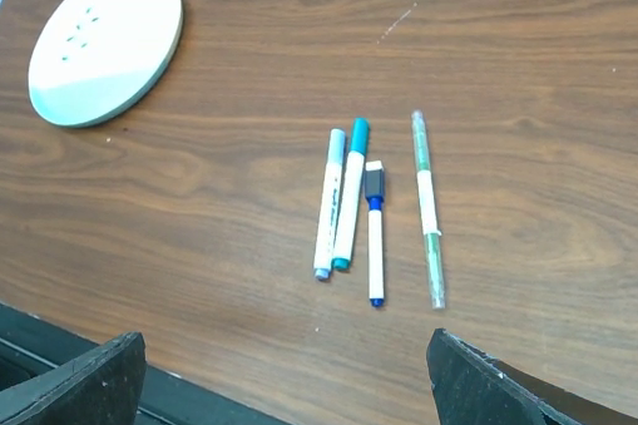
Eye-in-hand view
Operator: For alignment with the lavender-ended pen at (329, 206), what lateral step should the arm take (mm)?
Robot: Right by 32 millimetres
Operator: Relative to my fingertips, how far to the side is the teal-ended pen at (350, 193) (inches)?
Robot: Right by 1.9 inches
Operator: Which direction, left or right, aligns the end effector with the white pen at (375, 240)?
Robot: Right
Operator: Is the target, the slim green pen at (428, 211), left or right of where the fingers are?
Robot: Right
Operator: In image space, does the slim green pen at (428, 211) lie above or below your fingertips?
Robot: Above
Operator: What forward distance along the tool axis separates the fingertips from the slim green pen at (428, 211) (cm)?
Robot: 18.1 centimetres
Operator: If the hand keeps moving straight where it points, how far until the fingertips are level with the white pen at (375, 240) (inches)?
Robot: 6.8 inches
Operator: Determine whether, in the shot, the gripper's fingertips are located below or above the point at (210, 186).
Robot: Below
